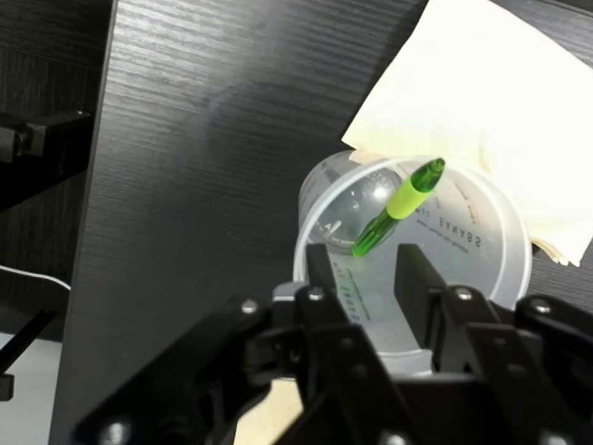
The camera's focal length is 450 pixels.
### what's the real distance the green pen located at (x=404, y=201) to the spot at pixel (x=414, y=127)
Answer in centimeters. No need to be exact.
10 centimeters

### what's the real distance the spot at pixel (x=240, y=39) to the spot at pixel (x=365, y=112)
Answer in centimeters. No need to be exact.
8 centimeters

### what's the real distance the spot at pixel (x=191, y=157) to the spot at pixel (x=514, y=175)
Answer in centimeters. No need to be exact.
19 centimeters

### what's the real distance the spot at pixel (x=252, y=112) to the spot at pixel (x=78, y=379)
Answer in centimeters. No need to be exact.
21 centimeters

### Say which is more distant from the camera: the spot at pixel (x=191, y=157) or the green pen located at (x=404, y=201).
the spot at pixel (x=191, y=157)

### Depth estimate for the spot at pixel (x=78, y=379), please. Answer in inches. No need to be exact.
12 inches

